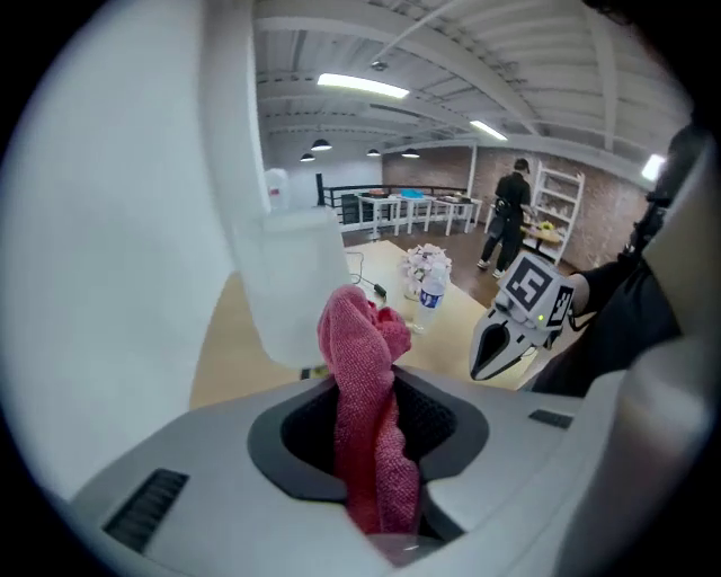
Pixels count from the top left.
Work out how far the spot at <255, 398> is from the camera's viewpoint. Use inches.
2.5 in
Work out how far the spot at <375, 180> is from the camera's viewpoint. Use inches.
219.1 in
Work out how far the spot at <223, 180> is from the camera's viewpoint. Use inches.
30.3 in
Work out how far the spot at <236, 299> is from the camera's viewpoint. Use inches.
25.3 in
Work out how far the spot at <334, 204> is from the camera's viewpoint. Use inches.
136.5 in
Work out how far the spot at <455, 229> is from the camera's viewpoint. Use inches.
153.9 in
